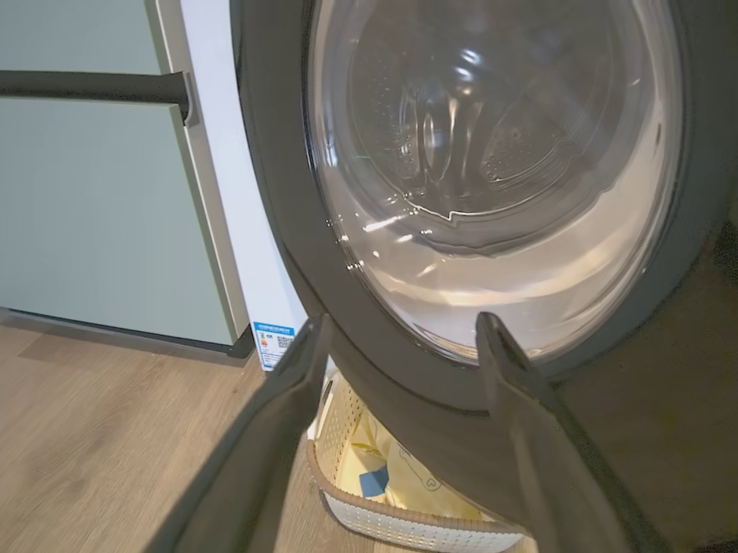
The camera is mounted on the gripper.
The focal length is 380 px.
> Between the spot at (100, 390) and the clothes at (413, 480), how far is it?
23.3 in
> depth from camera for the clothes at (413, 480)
17.4 in
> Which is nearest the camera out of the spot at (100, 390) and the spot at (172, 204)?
the spot at (172, 204)
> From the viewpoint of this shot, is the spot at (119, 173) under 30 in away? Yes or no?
yes
